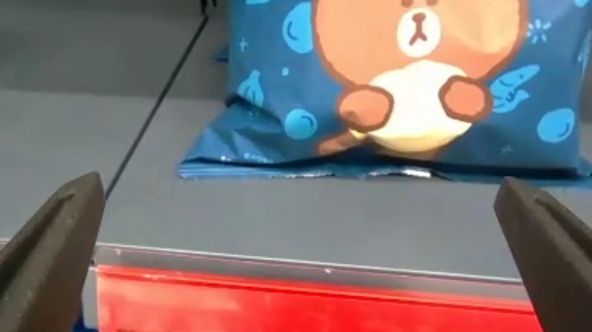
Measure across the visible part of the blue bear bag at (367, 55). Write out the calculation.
True size ≈ 15.3 cm
Edges: (229, 55), (588, 55)
Size in pixels = 588 - 229 = 359 px
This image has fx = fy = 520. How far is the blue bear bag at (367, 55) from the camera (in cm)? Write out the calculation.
Distance = focal length * true size / size in pixels = 520 * 15.3 / 359 = 22.2 cm
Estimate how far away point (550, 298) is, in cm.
10.0
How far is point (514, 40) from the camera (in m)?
0.203
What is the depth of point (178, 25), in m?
0.411
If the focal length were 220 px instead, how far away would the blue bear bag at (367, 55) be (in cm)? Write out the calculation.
Distance = focal length * true size / size in pixels = 220 * 15.3 / 359 = 9.4 cm
